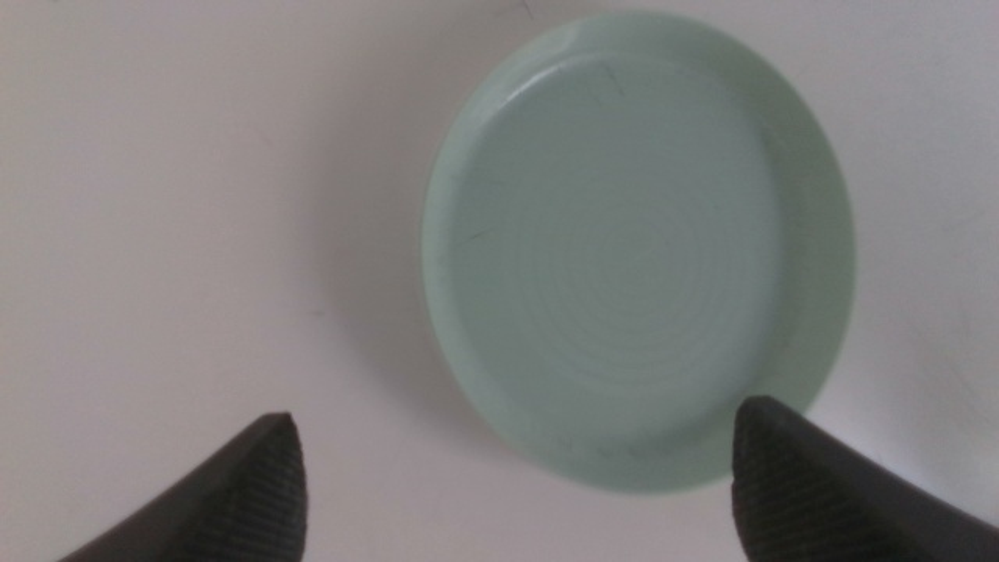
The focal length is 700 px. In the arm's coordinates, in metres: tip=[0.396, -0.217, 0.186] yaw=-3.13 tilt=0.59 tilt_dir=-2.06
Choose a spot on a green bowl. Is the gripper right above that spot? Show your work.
Green bowl: at (640, 228)
Where the gripper would land: (394, 415)
Gap right in the image ≈ 0.105 m
Gap up in the image ≈ 0.071 m
Image right, in the arm's axes = (cos(yaw), sin(yaw)) = (cos(-3.13), sin(-3.13)) = (-1.000, -0.012)
Image up, in the arm's axes = (-sin(yaw), cos(yaw)) = (0.012, -1.000)
Move = gap right × image right + gap up × image up = 0.105 × (-1.000, -0.012) + 0.071 × (0.012, -1.000) = (-0.104, -0.072) m
New position = tip + move = (0.396, -0.217) + (-0.104, -0.072) = (0.292, -0.289) m
Distance to move = √((-0.104)² + (-0.072)²) = 0.126 m
Lined up (within 0.02 m)? 0.126 ≥ 0.02, so no
